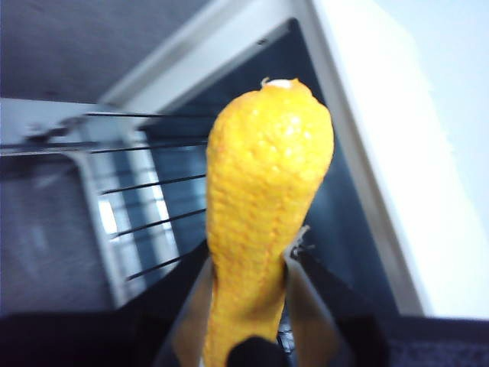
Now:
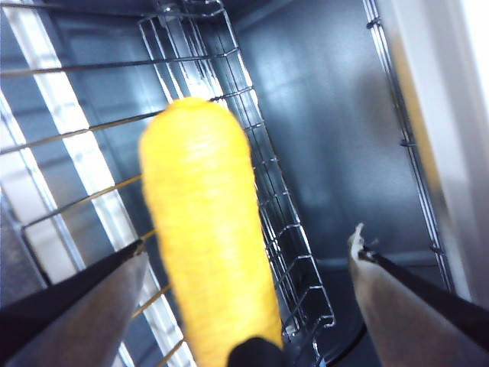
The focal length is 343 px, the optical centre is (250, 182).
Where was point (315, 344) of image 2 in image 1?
on the gripper
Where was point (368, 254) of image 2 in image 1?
on the gripper
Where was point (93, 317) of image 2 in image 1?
on the gripper
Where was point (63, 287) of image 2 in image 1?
on the gripper
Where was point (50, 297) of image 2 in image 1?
on the gripper
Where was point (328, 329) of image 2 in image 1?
on the gripper
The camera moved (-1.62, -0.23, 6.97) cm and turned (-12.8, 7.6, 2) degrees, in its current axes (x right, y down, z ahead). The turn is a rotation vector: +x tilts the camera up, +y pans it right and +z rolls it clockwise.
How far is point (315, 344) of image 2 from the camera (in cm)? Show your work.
Match in image 1: it moves with the camera, so can't triangulate
Depth ≈ 6.7 cm
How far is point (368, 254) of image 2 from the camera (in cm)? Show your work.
Match in image 1: it moves with the camera, so can't triangulate
Depth ≈ 10.6 cm
